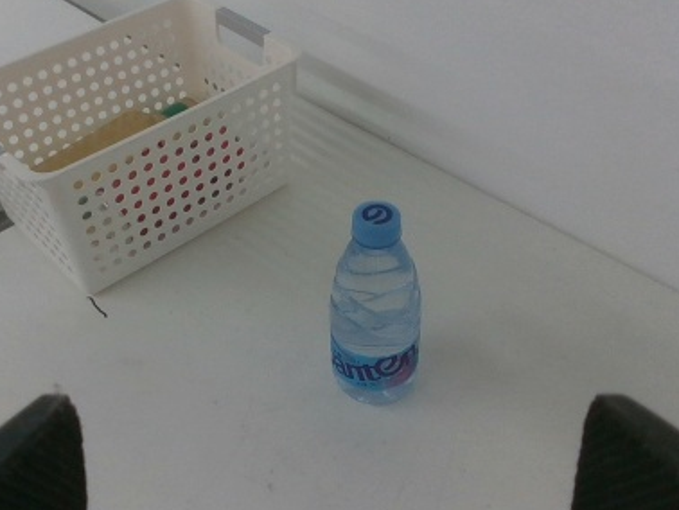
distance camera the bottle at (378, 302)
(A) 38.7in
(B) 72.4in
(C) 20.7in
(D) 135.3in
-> C
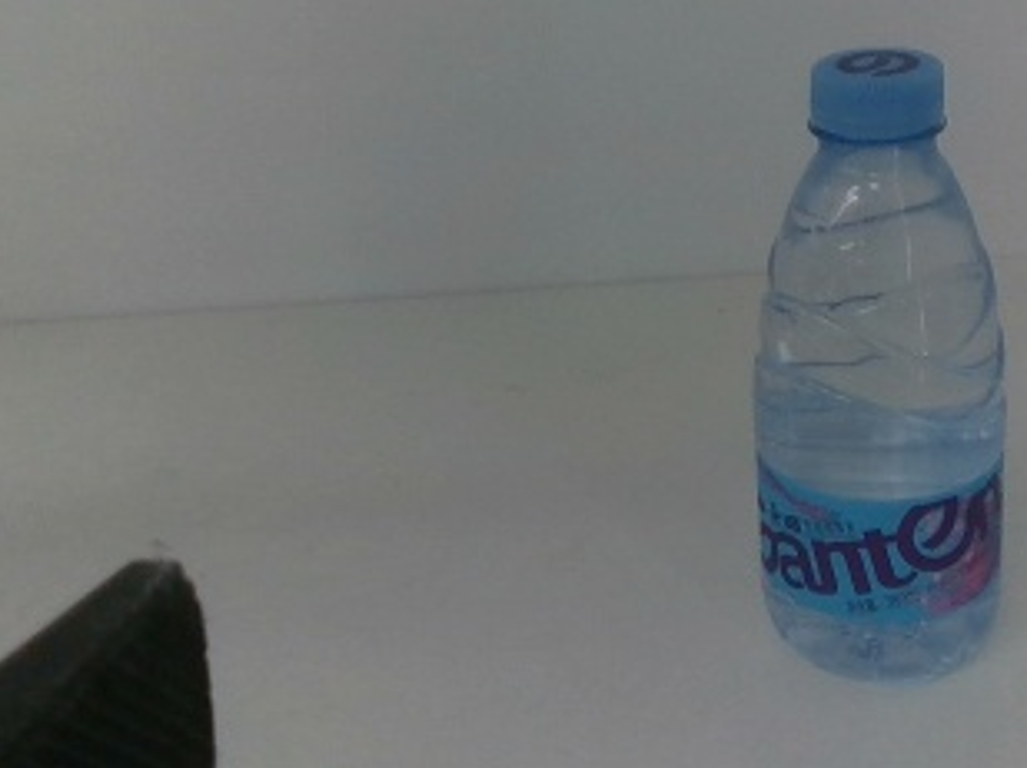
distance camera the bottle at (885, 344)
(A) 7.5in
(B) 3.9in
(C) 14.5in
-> C
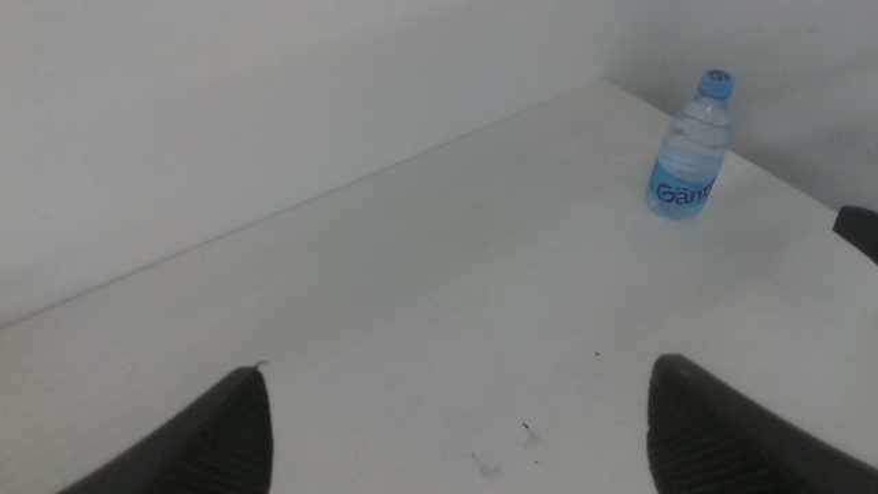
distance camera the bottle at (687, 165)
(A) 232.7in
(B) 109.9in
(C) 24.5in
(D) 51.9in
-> C
